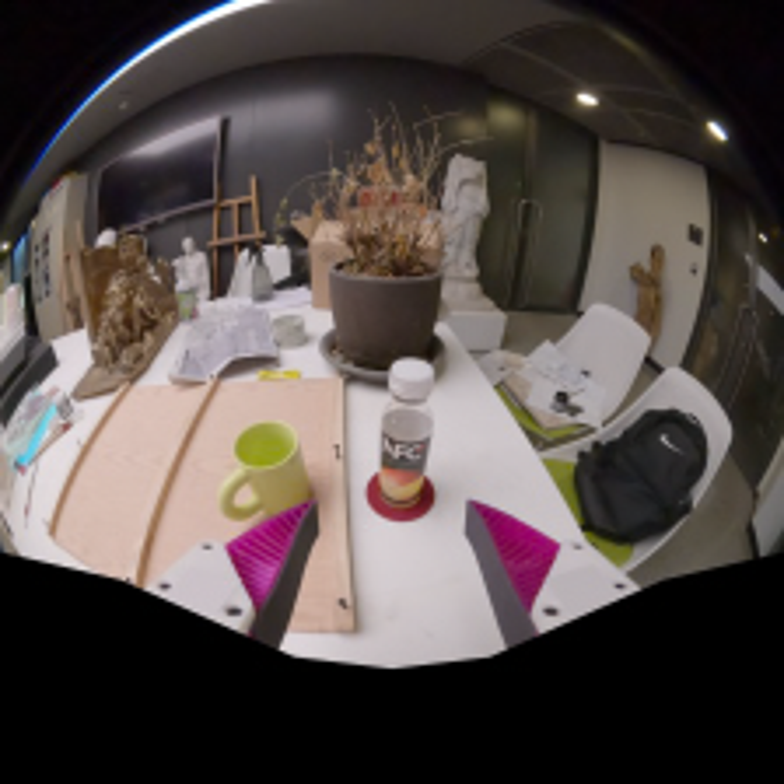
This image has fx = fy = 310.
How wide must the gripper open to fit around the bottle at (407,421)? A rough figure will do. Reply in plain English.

For the bottle at (407,421), the width is 4 cm.

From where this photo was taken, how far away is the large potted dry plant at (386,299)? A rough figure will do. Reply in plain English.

The z-distance from the camera to the large potted dry plant at (386,299) is 51 cm.

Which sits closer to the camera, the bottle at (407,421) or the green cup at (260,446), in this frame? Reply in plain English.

Looking at the bottle at (407,421) and the green cup at (260,446), what sits nearer the lens is the bottle.

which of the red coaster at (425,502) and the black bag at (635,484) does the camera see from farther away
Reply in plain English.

In this photo, of the red coaster at (425,502) and the black bag at (635,484), the more distant one is the black bag.

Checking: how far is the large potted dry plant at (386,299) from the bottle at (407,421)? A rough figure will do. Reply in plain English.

A string stretched from the large potted dry plant at (386,299) to the bottle at (407,421) would measure 29 cm.

